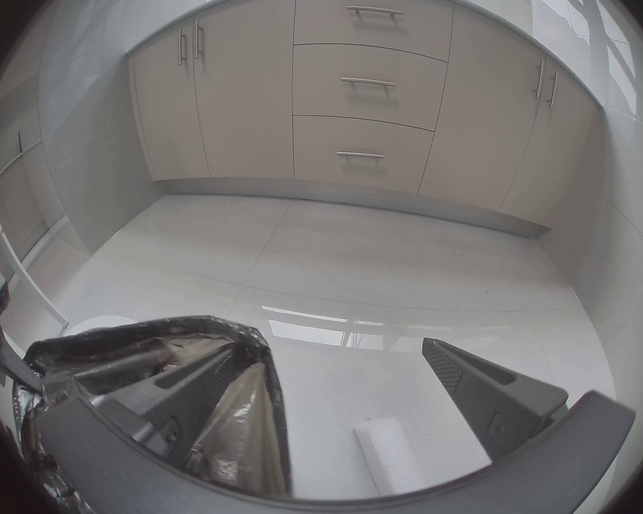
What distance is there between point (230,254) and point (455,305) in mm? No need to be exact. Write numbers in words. Six hundred eighteen millimetres.
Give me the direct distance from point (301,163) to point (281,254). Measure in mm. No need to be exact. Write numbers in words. Three hundred twenty-nine millimetres.
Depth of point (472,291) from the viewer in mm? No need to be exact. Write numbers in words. Four hundred twenty-two millimetres.
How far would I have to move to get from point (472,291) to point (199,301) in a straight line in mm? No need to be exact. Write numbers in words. Seven hundred four millimetres.
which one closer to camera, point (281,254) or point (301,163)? Point (281,254).
